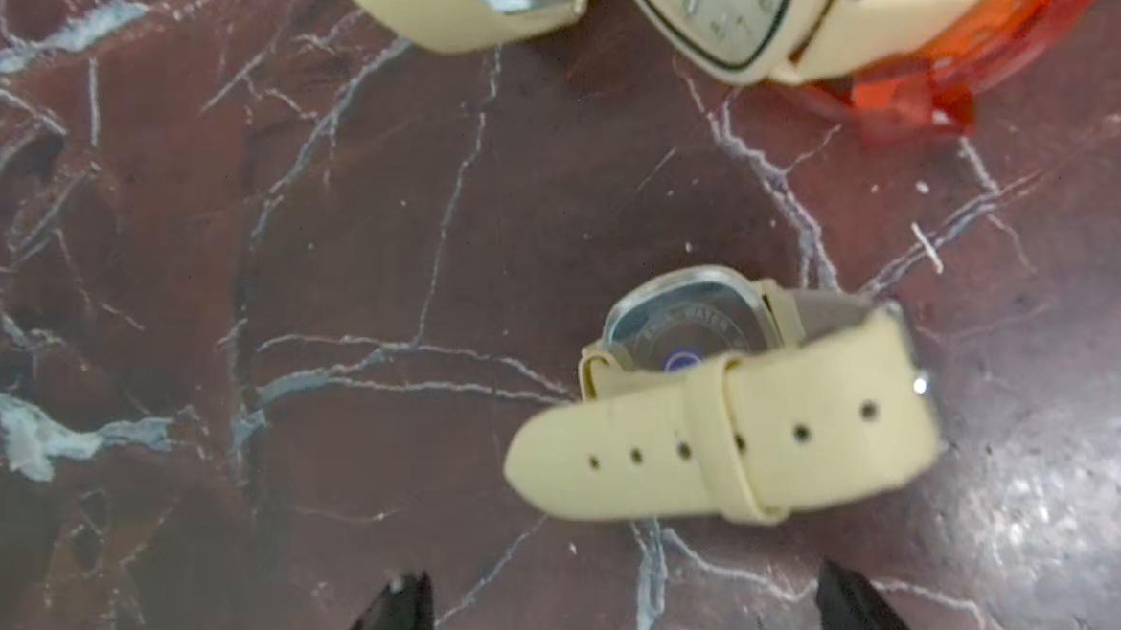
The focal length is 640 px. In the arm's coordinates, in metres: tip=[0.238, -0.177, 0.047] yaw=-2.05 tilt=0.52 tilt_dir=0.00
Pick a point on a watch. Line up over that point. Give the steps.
Watch: pixel (721, 429)
Spot straight below the gripper: (671, 493)
Gap right in the picture ~ 0.017 m
Gap up in the picture ~ 0.032 m
Picture right, in the arm's axes = (cos(yaw), sin(yaw)) = (cos(-2.05), sin(-2.05)) = (-0.461, -0.887)
Picture up, in the arm's axes = (-sin(yaw), cos(yaw)) = (0.887, -0.461)
Move = gap right * picture right + gap up * picture up = 0.017 * (-0.461, -0.887) + 0.032 * (0.887, -0.461) = (0.021, -0.030) m
New position = tip + move = (0.238, -0.177) + (0.021, -0.030) = (0.259, -0.207) m
Length of the move = sqrt(0.021**2 + (-0.030)**2) = 0.037 m
Lined up before moving (within 0.02 m)? 0.037 >= 0.02, so no
